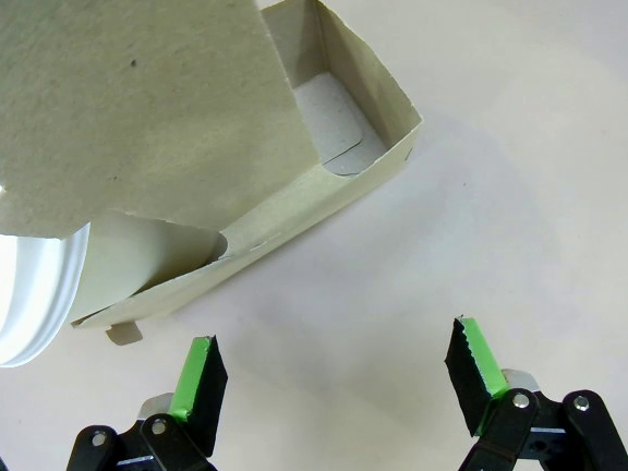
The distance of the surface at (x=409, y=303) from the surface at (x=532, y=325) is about 3 in.
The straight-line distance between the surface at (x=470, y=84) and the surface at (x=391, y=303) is 6 in.
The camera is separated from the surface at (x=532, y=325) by 9 in.
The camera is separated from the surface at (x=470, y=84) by 9 in.
